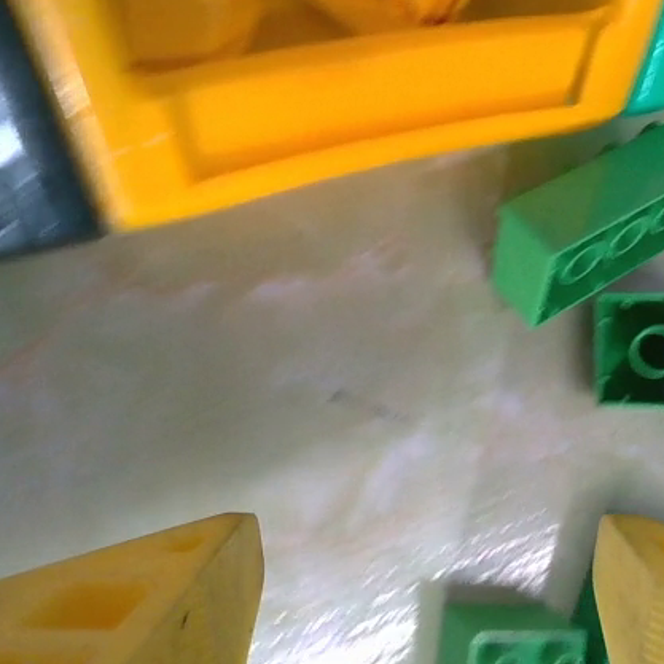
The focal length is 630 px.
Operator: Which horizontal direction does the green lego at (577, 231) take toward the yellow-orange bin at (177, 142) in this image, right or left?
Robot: left
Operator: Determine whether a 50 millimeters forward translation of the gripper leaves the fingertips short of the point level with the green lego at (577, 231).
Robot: yes
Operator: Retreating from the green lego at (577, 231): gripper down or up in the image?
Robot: down
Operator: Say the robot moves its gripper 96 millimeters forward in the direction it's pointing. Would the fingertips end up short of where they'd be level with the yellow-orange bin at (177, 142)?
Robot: no
